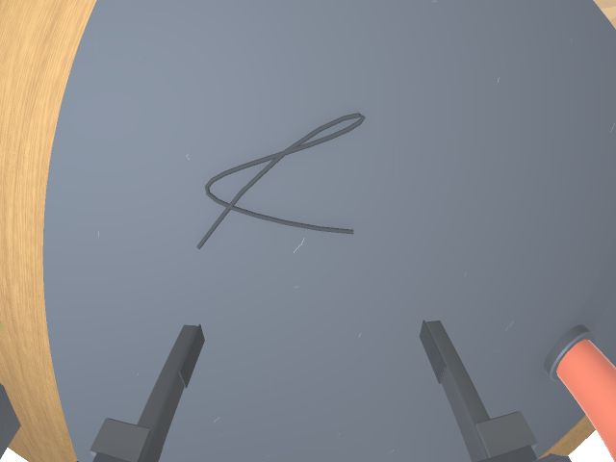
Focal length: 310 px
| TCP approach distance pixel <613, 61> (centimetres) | 13.4 |
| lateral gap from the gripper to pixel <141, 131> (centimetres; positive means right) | -12.8 |
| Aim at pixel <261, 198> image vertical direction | up |
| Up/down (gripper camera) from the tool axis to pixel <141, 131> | up |
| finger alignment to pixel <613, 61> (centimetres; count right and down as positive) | (+32.5, -18.9) |
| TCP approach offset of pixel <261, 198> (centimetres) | 11.7 |
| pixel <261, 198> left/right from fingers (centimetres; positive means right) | -3.6 |
